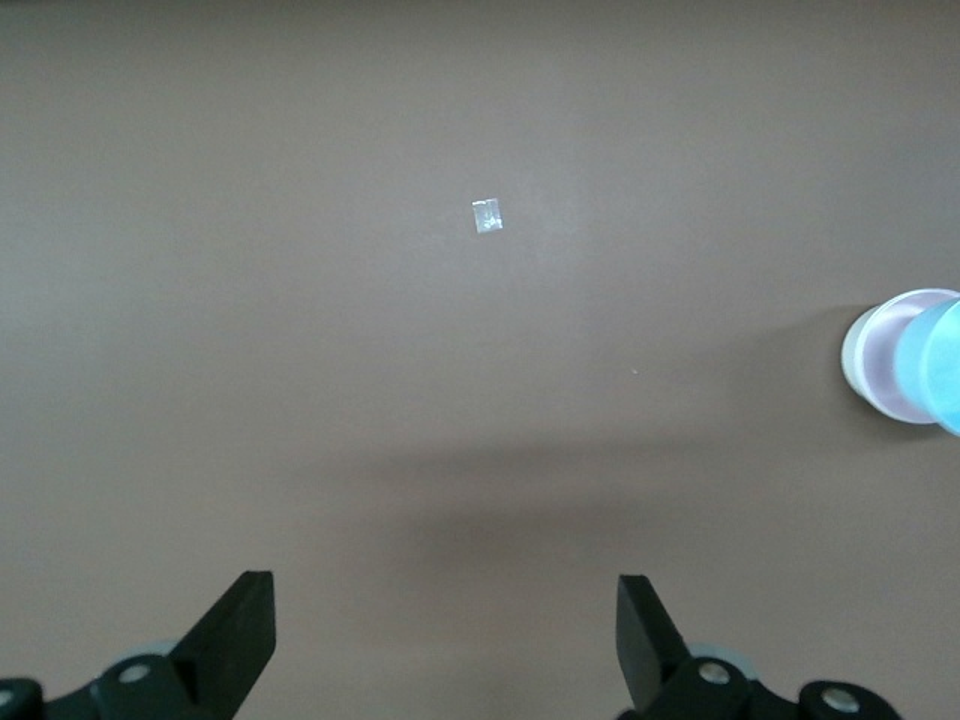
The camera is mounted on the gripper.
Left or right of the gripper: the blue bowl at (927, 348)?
From what I can see, right.

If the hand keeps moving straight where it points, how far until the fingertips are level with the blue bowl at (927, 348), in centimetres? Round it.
Roughly 27 centimetres ahead of the tips.

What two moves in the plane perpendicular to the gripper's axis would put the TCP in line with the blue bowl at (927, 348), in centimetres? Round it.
Move 34 centimetres right and 5 centimetres up.

